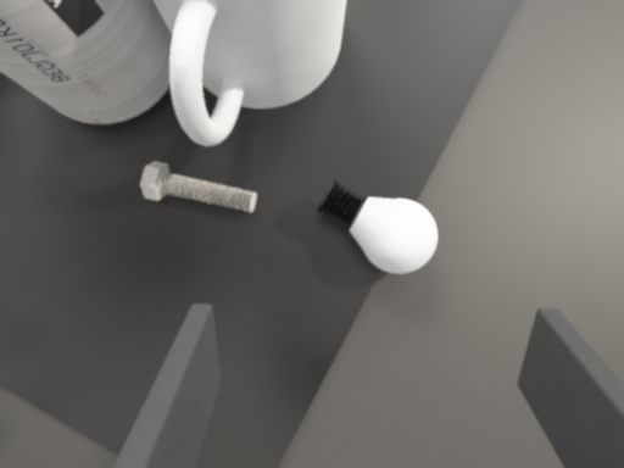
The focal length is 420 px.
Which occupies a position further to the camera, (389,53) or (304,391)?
(389,53)

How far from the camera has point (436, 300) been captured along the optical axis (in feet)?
0.66

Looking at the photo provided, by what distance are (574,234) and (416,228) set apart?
0.305 ft

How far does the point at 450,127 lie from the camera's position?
209mm

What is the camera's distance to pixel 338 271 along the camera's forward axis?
0.20 meters

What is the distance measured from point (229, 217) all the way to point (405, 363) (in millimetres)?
108

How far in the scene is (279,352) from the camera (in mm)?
196

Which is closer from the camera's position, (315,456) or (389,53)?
(315,456)

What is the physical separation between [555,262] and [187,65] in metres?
0.18

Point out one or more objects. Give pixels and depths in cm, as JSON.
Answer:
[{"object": "bolt", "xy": [166, 184], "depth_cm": 19.3}, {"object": "bulb", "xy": [385, 228], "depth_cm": 17.2}]

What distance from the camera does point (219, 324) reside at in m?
0.20

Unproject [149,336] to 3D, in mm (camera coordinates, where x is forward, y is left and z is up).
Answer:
(196, 76, -48)

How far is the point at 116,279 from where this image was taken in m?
0.20

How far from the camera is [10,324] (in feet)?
0.65

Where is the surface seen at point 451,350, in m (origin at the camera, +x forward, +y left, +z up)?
(0.199, -0.066, -0.055)

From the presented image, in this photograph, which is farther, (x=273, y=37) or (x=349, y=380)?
(x=349, y=380)

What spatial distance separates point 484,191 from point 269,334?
0.411 ft

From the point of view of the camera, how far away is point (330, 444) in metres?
0.19
